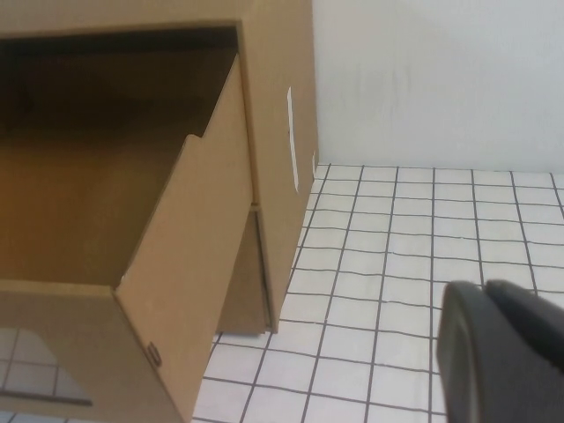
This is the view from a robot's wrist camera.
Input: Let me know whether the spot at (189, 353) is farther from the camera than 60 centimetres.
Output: no
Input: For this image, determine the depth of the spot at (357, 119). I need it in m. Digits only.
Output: 0.712
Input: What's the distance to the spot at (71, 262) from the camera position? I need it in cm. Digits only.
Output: 38.7
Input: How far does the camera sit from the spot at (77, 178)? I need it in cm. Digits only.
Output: 45.9
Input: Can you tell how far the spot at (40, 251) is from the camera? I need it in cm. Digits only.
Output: 39.7
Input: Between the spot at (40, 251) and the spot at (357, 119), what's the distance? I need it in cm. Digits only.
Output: 45.1
